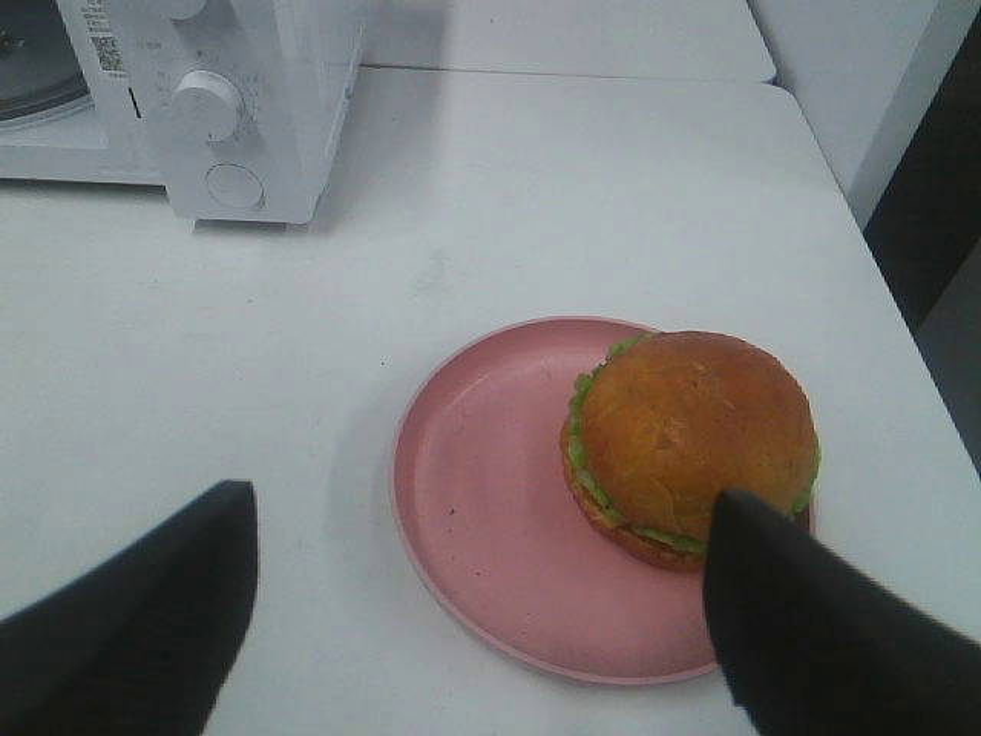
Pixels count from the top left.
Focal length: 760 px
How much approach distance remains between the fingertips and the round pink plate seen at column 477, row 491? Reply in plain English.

Around 23.4 cm forward.

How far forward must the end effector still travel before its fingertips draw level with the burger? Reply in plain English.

Something like 17.2 cm.

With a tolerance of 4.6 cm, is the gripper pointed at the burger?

No

